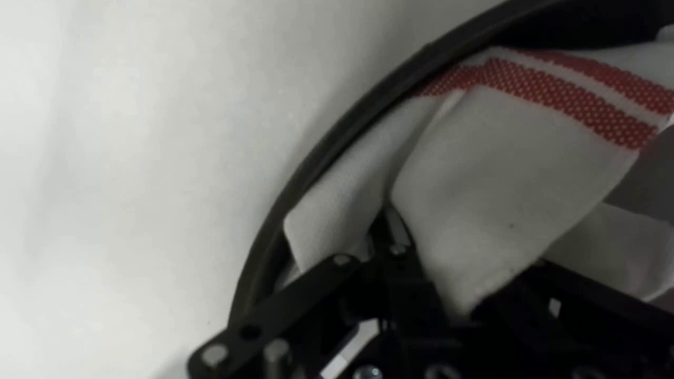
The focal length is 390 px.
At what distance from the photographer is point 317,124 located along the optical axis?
6.99 inches

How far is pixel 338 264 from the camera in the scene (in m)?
0.118

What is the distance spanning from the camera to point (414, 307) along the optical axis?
0.307 feet

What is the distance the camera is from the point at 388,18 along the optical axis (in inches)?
6.60

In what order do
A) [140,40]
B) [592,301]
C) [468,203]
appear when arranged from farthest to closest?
[140,40] > [468,203] > [592,301]

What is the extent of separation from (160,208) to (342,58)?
112 mm

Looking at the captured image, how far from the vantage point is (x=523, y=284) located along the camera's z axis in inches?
4.12

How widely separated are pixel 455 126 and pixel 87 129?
6.30 inches

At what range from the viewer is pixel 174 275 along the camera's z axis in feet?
0.647

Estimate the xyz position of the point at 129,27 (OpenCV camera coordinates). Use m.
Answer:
(-0.089, -0.069, 0.165)

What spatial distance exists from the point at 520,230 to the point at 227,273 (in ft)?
0.462

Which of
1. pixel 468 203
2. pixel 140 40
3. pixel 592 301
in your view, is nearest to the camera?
pixel 592 301

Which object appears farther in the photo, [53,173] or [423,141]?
[53,173]

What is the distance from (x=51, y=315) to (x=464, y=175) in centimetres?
21.7

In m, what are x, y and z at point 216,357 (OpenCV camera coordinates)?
(-0.026, 0.035, 0.082)

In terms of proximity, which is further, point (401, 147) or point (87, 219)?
point (87, 219)

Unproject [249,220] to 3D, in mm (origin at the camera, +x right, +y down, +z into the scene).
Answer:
(-43, 15, 190)

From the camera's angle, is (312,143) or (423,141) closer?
(423,141)

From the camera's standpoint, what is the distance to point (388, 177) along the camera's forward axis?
0.493ft

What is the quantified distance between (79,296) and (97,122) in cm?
9.2

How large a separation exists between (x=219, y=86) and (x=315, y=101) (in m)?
0.043

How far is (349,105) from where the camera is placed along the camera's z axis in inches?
6.91

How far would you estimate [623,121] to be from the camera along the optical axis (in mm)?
120
